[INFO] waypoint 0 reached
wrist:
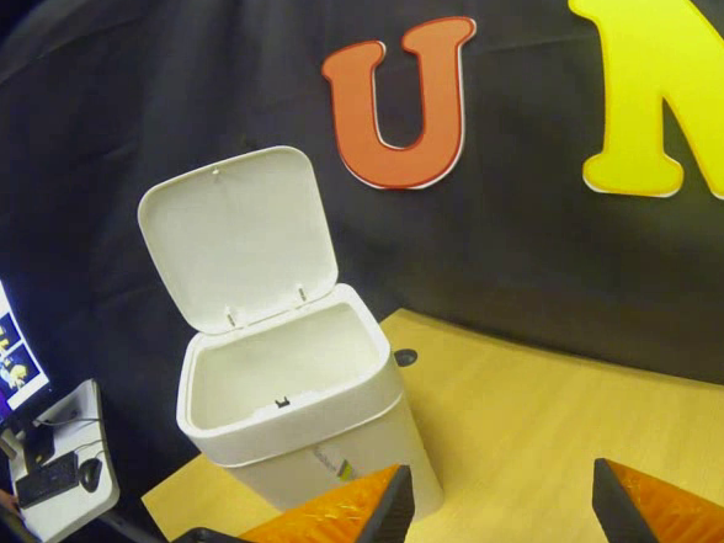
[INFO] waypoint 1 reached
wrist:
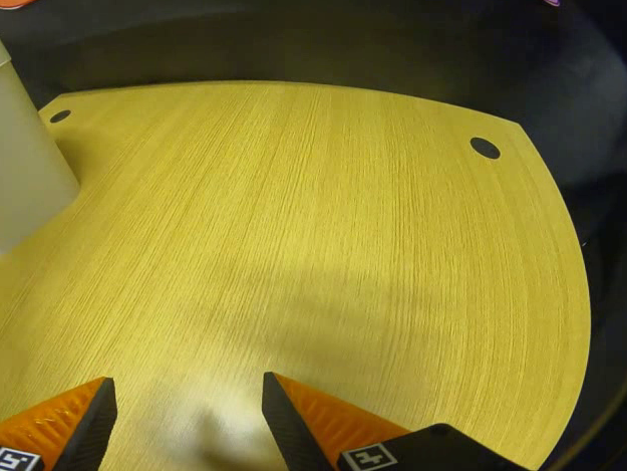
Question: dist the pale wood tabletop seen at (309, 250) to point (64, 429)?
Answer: Roughly 27.7 cm.

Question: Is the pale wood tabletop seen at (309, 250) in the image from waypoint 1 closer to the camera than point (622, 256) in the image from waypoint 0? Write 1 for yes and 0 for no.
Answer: 1

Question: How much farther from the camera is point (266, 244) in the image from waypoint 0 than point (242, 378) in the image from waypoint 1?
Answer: 19.4 cm.

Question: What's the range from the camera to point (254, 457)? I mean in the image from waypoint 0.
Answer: Roughly 27.6 cm.

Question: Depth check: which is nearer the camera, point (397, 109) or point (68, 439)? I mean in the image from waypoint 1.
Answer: Point (68, 439).

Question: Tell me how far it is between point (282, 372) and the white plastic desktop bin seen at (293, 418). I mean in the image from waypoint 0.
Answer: Roughly 22.9 cm.

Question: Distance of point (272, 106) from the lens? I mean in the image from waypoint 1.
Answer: Roughly 50.4 cm.

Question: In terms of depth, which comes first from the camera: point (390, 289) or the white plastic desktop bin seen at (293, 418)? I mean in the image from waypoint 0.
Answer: The white plastic desktop bin seen at (293, 418).

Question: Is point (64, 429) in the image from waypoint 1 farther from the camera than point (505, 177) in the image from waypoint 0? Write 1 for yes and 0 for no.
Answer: 0

